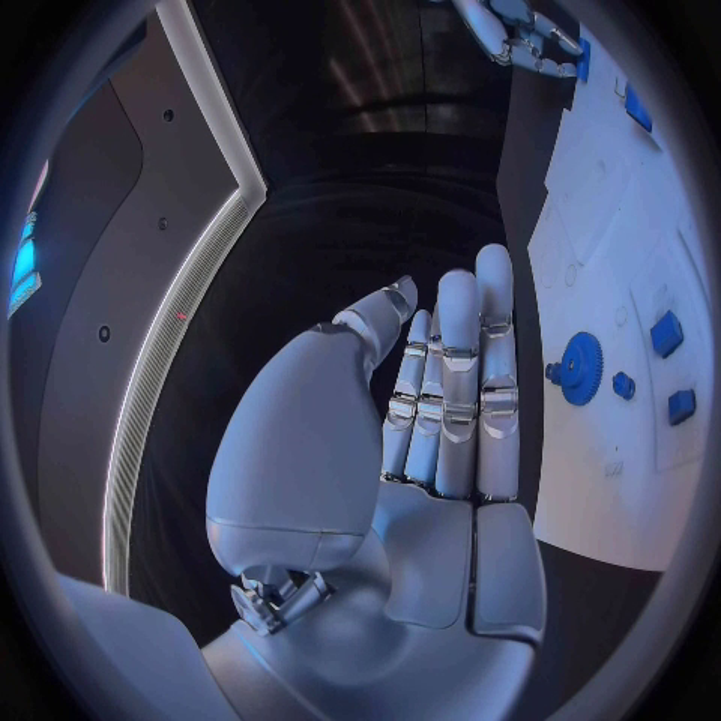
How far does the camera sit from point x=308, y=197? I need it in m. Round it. 1.25 m.
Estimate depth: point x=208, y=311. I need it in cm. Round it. 109 cm.
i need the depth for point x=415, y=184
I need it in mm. 973 mm.
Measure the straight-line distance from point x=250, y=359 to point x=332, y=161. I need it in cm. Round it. 128 cm.
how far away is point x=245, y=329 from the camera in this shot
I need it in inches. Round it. 36 in.
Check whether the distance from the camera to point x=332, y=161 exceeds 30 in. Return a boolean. True
